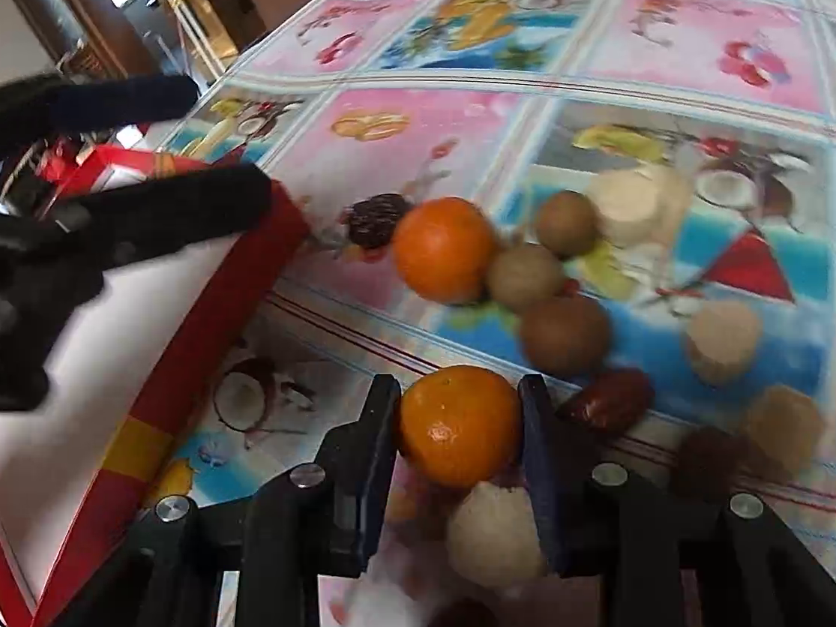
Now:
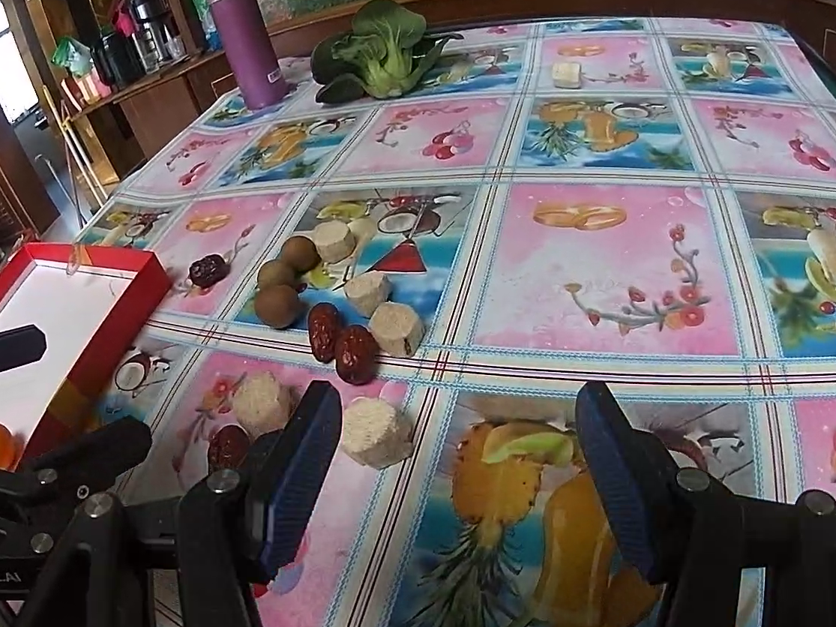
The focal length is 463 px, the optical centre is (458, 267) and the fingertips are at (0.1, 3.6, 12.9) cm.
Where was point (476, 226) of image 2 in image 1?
out of view
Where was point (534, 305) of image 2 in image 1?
out of view
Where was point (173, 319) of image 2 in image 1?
[318, 304]
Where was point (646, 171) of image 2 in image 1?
out of view
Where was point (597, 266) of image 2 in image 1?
out of view
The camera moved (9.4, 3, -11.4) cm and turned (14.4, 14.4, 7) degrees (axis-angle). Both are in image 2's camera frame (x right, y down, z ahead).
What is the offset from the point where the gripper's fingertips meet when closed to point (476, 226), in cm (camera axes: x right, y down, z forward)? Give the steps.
In image 1: out of view, so can't triangulate
Estimated depth ≈ 26.8 cm
Right of the camera = (x - centre x) · depth / focal length = (476 - 458) · 26.8 / 463 = 1.0 cm
Down from the camera = (y - centre y) · depth / focal length = (226 - 267) · 26.8 / 463 = -2.4 cm
From the fingertips = (right, down, depth) - fingertips = (1.0, -2.4, 26.8) - (0.1, 3.6, 12.9) = (0.9, -6.0, 13.9) cm
If I closed now, would that point be between the fingertips? no
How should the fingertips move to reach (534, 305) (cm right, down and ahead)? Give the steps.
In image 1: out of view, so can't triangulate
Estimated depth ≈ 21.7 cm
Right of the camera = (x - centre x) · depth / focal length = (534 - 458) · 21.7 / 463 = 3.6 cm
Down from the camera = (y - centre y) · depth / focal length = (305 - 267) · 21.7 / 463 = 1.8 cm
From the fingertips = (right, down, depth) - fingertips = (3.6, 1.8, 21.7) - (0.1, 3.6, 12.9) = (3.5, -1.8, 8.8) cm
If I closed now, would that point be between the fingertips? no
